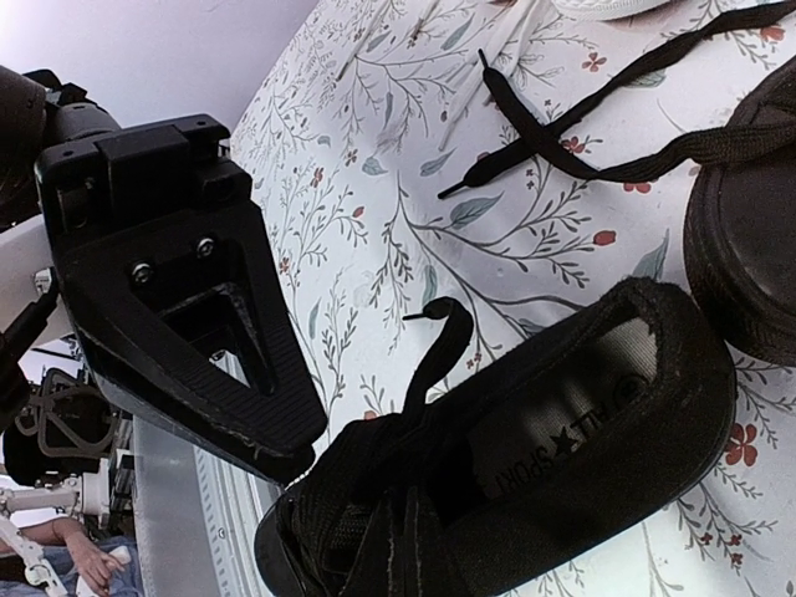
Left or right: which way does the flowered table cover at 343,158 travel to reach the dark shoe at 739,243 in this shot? right
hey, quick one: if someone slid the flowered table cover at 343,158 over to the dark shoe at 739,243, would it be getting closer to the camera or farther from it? closer
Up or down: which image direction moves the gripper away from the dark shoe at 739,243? down
